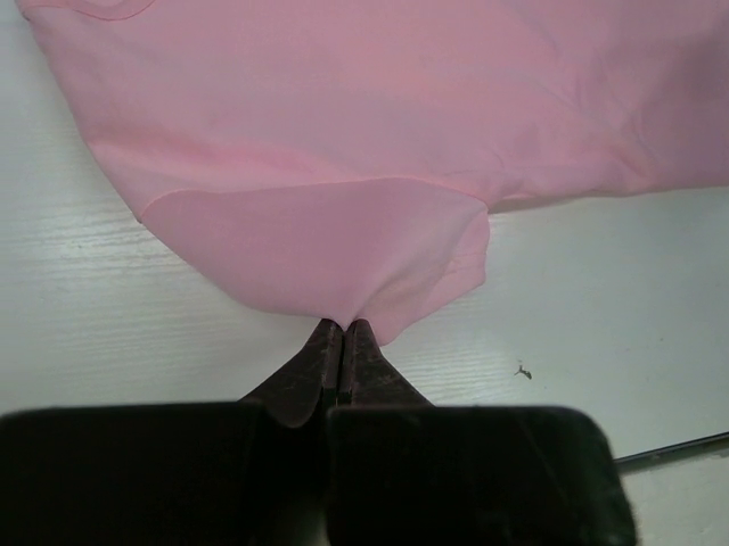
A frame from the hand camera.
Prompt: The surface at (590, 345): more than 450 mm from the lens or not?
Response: No.

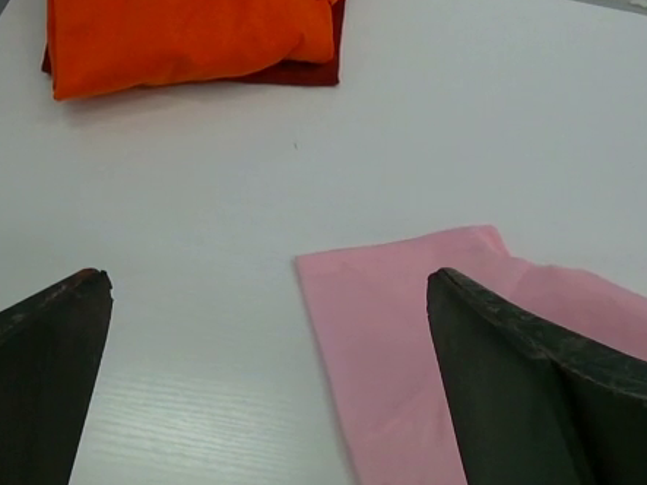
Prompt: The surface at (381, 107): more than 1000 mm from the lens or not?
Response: No.

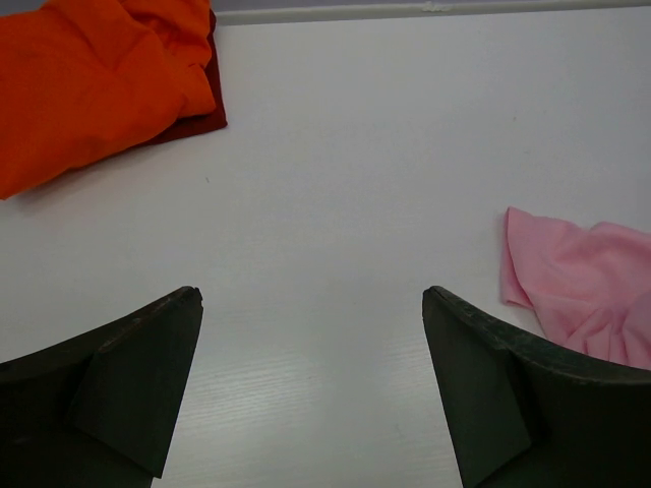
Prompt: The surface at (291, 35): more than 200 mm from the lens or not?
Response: Yes.

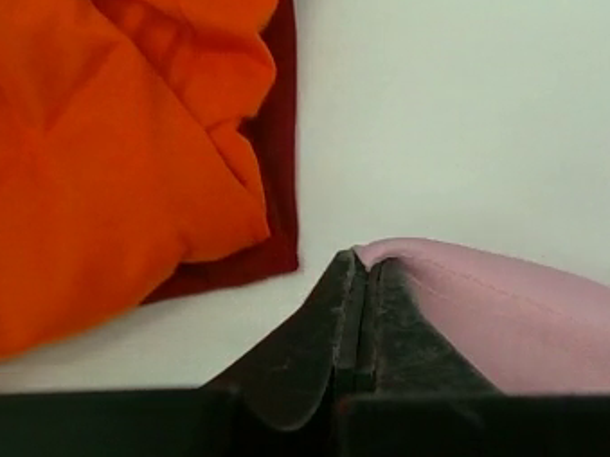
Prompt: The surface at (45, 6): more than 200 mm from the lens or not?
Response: Yes.

